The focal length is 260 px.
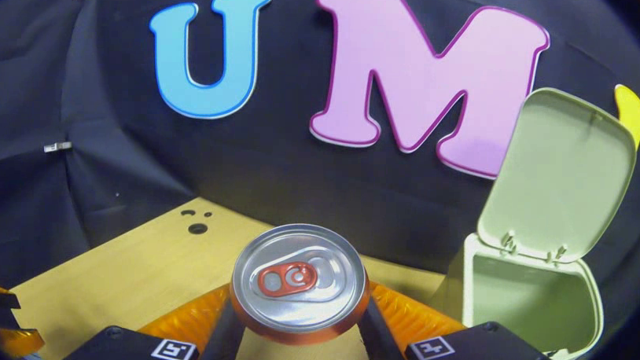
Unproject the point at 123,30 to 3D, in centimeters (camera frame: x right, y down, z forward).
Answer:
(-45.0, -40.4, 35.1)

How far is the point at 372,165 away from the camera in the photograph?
16.32 inches

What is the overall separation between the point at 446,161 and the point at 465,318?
0.286 metres

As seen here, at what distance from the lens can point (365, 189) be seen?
45.1 cm

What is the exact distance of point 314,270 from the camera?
99 mm

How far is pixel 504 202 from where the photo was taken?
20.6 cm

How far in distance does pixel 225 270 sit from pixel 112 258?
11.58 inches

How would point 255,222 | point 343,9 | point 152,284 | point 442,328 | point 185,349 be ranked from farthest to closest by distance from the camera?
point 255,222 → point 152,284 → point 343,9 → point 442,328 → point 185,349

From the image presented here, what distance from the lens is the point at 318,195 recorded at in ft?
1.664

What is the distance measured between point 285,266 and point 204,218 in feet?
2.193

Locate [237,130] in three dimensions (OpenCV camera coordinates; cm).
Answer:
(-16.3, -11.2, 47.4)

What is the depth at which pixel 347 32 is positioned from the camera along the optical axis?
0.304 m

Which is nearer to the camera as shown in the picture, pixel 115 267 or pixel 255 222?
pixel 115 267

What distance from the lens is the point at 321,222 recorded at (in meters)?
0.558

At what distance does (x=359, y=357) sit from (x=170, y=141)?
2.227 feet

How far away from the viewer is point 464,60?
269 mm

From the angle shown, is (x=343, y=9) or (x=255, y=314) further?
(x=343, y=9)

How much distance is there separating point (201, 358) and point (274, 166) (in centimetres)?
45.4

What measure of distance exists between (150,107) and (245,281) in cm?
59.0

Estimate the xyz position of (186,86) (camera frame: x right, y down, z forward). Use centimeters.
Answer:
(-26.2, -21.3, 42.5)

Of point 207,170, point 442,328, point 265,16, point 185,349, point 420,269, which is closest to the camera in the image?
point 185,349

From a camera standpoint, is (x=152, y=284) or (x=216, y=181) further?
(x=216, y=181)

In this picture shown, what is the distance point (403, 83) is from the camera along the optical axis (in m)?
0.320
